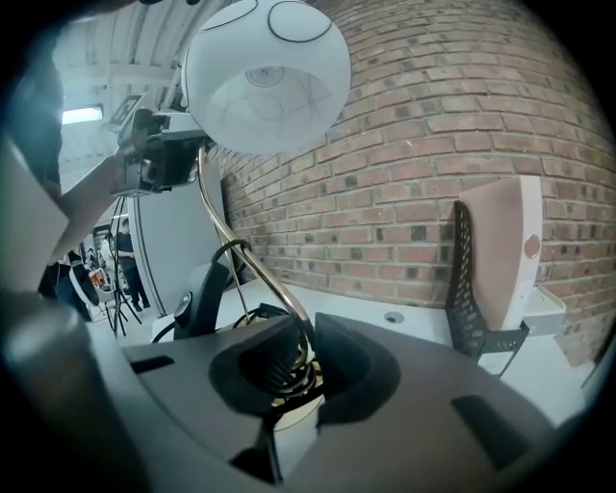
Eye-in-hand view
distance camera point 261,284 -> From where the picture was taken, point 261,284 is about 73.8 centimeters away.
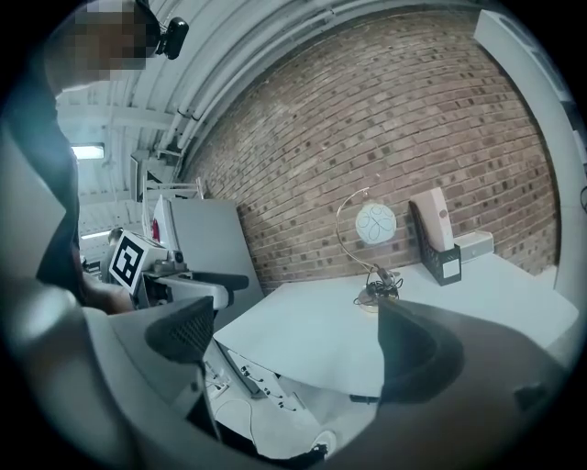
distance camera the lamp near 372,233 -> From where the picture was taken, the lamp near 372,233 is about 37.9 centimeters away.
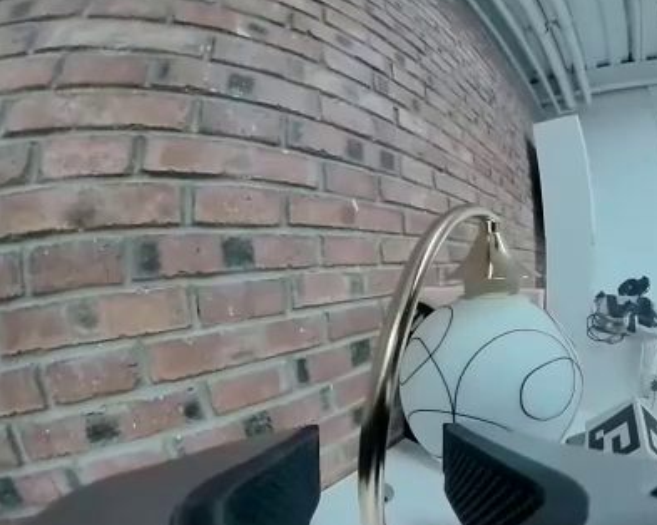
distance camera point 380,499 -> From where the picture was taken, point 380,499 is about 7.8 centimeters away.
